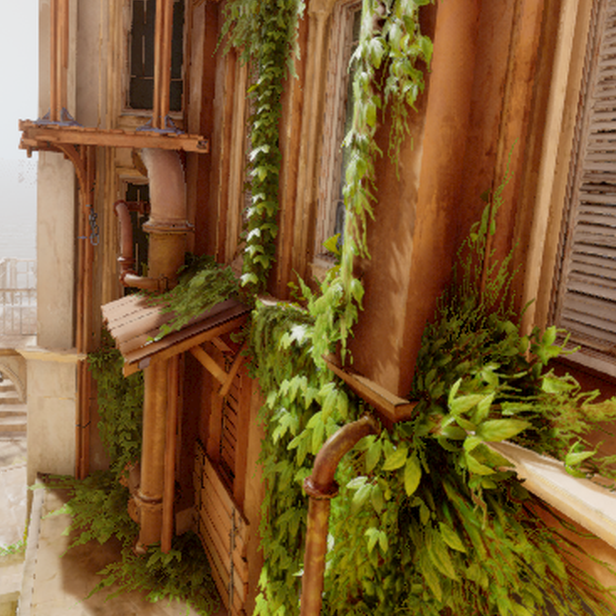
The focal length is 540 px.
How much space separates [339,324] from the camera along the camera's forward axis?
4.20 m

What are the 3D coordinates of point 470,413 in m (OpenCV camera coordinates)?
(0.97, 0.61, 3.33)

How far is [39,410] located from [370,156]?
906cm

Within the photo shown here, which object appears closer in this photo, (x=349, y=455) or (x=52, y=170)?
(x=349, y=455)

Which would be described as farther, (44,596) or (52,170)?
(52,170)

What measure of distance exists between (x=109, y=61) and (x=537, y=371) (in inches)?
348

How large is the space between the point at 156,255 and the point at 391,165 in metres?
4.82

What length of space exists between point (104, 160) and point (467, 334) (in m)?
8.01

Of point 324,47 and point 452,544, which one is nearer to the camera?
point 452,544

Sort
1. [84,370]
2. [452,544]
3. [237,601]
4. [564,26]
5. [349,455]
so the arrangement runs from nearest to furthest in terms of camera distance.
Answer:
1. [564,26]
2. [452,544]
3. [349,455]
4. [237,601]
5. [84,370]

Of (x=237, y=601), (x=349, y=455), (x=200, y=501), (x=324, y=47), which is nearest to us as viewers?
(x=349, y=455)

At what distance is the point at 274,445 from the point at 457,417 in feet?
8.55

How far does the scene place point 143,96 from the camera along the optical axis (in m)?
9.35

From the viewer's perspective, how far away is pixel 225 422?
8.31 metres

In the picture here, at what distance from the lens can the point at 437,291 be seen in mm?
3654

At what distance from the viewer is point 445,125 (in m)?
3.34

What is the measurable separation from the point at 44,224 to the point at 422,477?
8329mm

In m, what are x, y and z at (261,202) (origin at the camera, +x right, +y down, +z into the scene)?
(-0.55, -1.24, 6.08)

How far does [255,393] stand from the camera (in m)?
6.73

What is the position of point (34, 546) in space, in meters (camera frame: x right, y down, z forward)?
(-4.24, 3.63, 8.64)

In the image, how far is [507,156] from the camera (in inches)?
125

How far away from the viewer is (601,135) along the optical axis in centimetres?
295

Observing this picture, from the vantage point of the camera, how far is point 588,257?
3094 mm
